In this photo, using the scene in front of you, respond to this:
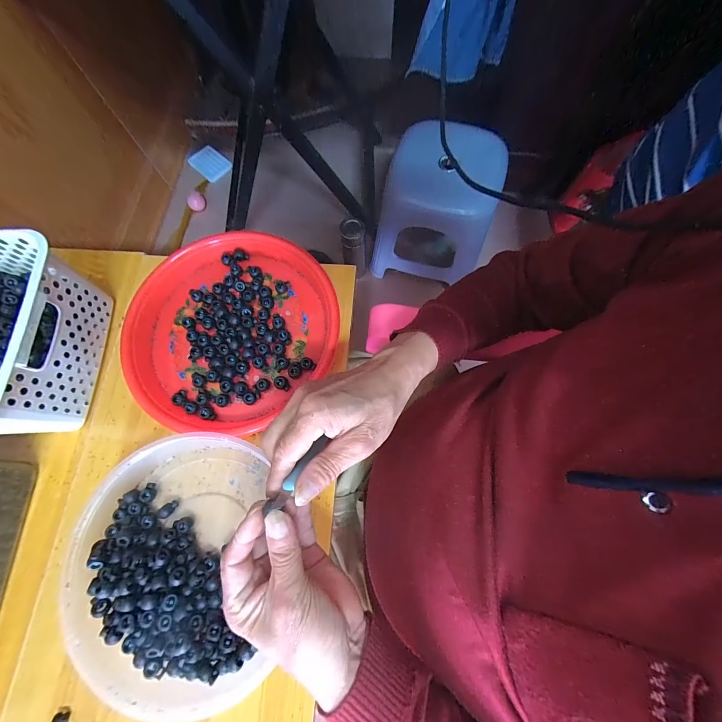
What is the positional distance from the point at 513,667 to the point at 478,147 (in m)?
0.860

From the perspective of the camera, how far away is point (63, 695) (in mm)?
308

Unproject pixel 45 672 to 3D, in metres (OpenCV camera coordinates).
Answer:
(-0.315, 0.311, 0.317)

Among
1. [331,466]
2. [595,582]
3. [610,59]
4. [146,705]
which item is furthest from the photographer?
[610,59]

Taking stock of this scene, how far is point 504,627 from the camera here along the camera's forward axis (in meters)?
0.210

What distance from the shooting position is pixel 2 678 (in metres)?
0.320

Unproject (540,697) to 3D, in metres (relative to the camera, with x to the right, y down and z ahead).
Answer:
(0.106, 0.199, 0.187)

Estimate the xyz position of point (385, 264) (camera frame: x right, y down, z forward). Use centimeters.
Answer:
(7.0, -28.1, 91.9)

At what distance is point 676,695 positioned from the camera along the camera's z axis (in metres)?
0.135

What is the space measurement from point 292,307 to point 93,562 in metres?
0.328

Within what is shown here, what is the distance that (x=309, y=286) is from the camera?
41.6 centimetres

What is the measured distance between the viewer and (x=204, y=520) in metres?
0.344

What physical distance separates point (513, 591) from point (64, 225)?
1.121 m

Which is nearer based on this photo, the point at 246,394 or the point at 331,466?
the point at 331,466

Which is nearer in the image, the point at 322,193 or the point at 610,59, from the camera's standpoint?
the point at 610,59

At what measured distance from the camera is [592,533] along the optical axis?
18.4cm

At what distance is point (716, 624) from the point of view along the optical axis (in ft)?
0.442

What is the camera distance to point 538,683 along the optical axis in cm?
18.9

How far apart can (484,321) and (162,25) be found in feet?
3.477

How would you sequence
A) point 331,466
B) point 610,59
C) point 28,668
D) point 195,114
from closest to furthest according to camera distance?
point 331,466 < point 28,668 < point 610,59 < point 195,114

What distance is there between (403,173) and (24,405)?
0.847 meters

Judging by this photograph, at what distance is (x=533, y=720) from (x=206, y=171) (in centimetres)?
141.3

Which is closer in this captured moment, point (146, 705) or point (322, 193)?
point (146, 705)
